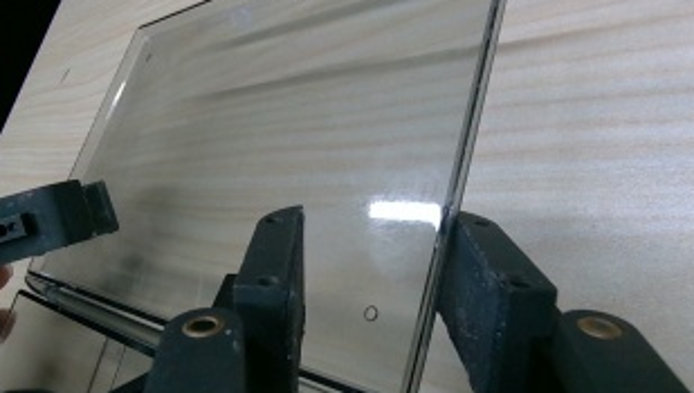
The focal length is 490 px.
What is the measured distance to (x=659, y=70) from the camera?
0.398 ft

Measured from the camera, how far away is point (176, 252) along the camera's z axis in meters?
0.214

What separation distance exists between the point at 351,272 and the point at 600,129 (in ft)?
0.259

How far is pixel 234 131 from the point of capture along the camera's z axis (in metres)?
0.222

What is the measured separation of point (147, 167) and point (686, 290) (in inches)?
9.46

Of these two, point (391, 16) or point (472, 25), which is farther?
point (391, 16)

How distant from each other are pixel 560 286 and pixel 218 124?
169 millimetres

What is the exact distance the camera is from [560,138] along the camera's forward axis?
0.426ft

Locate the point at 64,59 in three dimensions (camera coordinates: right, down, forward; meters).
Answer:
(-0.246, -0.119, 0.419)

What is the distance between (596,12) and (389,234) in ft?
0.274

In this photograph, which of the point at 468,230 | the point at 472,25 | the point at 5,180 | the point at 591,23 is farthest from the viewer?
the point at 5,180

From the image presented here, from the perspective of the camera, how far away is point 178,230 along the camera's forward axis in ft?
0.720

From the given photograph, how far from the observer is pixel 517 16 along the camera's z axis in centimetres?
15.2

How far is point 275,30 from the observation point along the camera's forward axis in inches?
9.14

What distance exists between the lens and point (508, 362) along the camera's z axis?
2.74 inches

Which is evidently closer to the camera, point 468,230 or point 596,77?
point 468,230

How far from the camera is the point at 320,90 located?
0.642 ft

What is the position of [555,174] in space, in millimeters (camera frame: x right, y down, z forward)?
(53, -6, 127)

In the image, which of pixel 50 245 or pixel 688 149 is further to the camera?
pixel 50 245

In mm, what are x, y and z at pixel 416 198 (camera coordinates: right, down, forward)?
(20, 1, 143)

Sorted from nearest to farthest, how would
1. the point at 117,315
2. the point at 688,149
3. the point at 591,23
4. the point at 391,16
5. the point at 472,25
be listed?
1. the point at 688,149
2. the point at 591,23
3. the point at 472,25
4. the point at 391,16
5. the point at 117,315

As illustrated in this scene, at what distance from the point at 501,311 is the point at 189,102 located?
0.226 meters

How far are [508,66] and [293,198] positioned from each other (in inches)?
3.37
